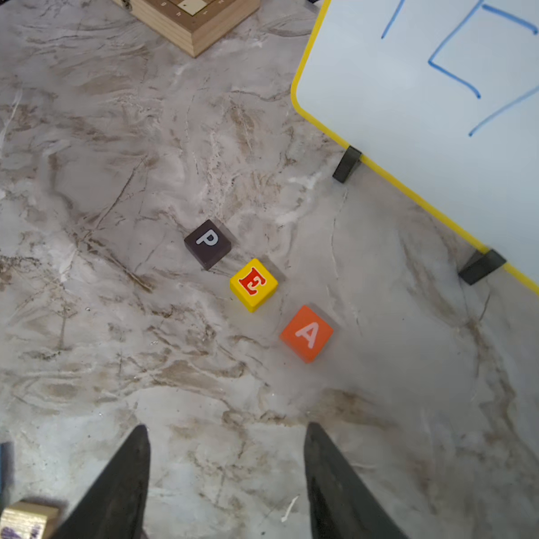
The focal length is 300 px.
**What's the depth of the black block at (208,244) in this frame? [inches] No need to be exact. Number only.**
10

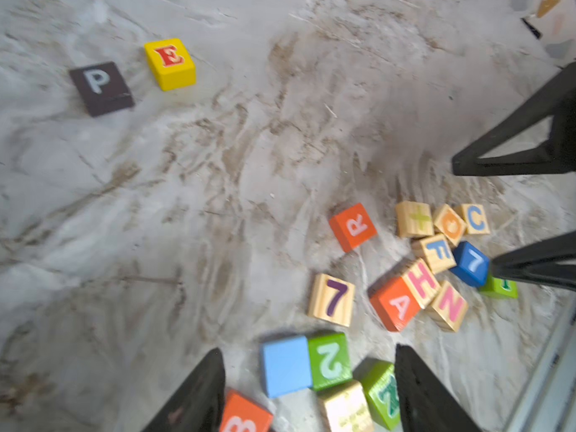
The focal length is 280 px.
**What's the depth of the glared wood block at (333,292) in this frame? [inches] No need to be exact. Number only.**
8

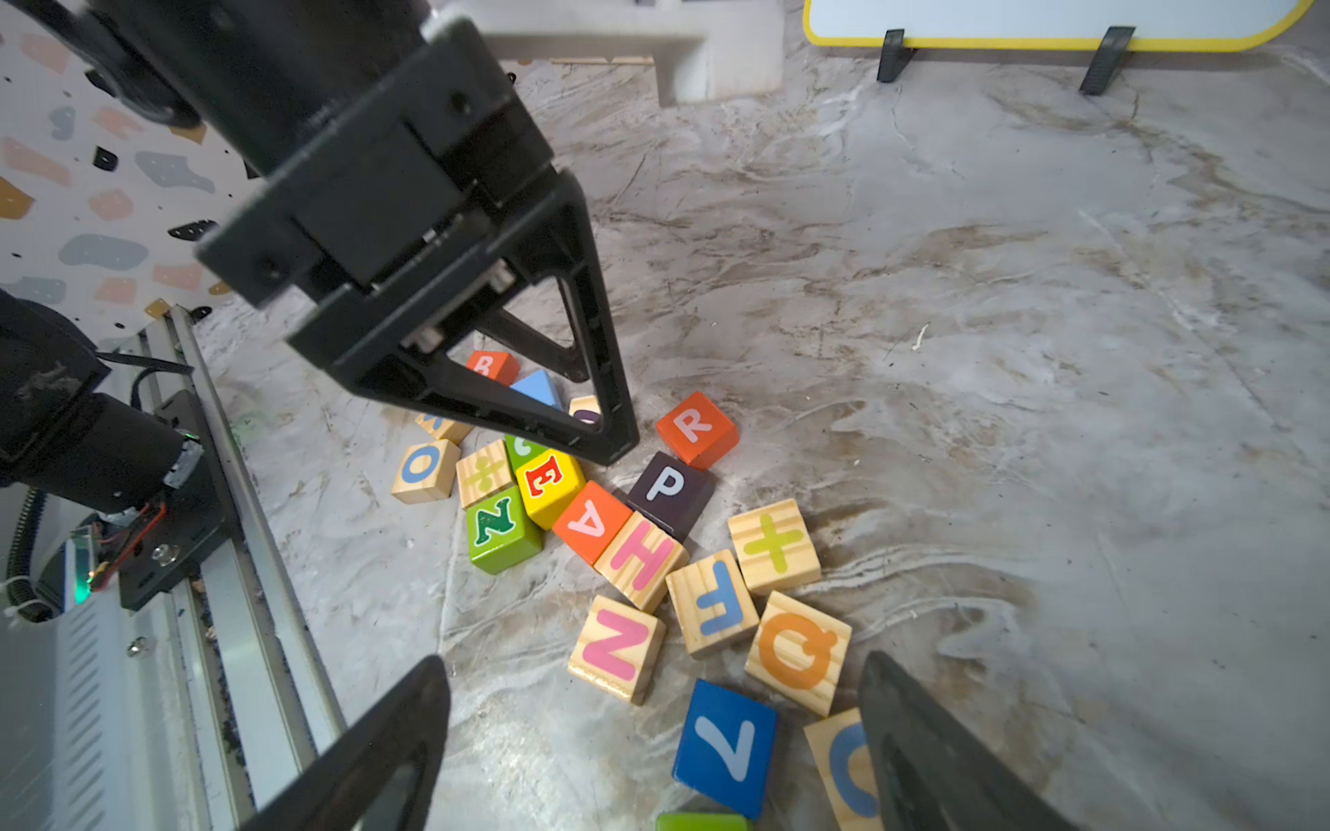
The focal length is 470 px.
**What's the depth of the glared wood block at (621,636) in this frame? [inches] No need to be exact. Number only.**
7

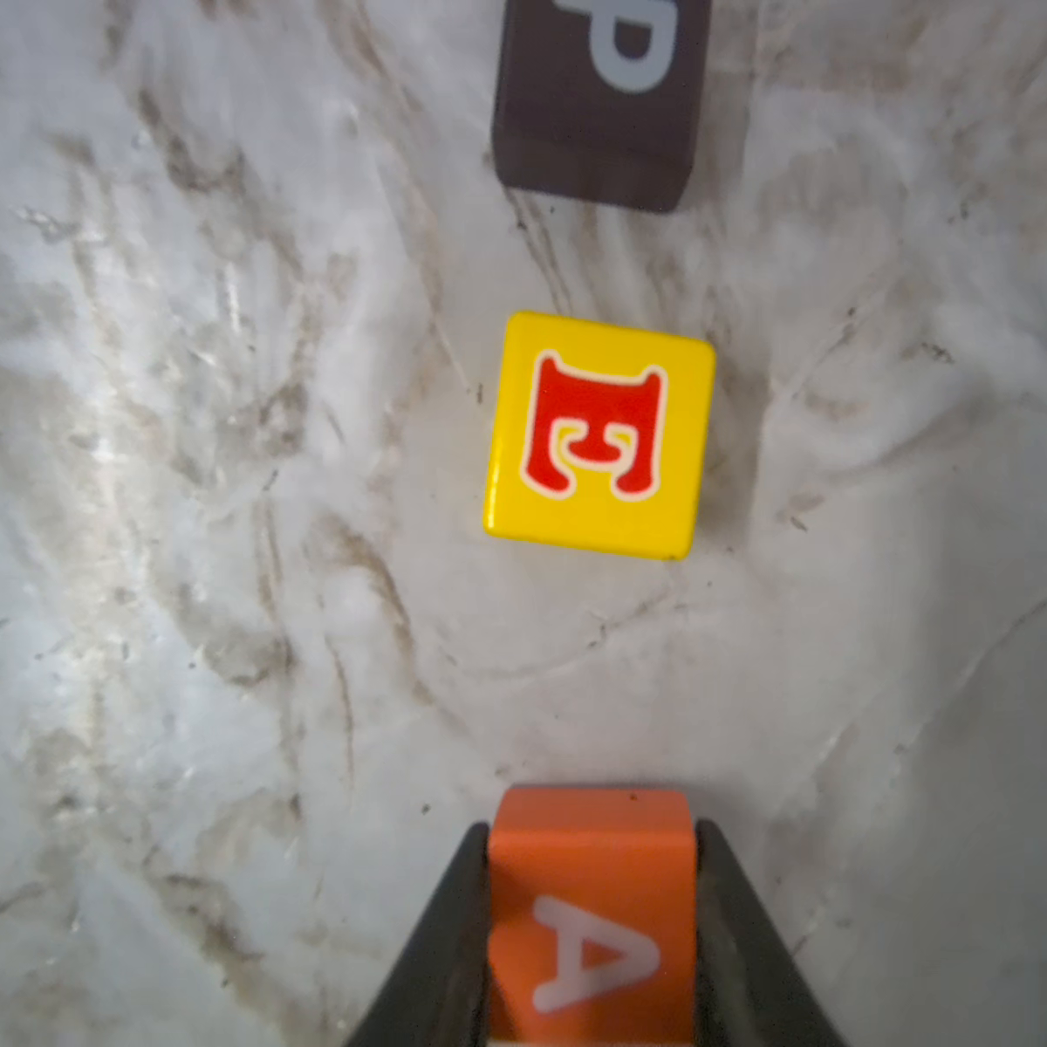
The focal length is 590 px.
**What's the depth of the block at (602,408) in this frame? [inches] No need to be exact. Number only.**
3

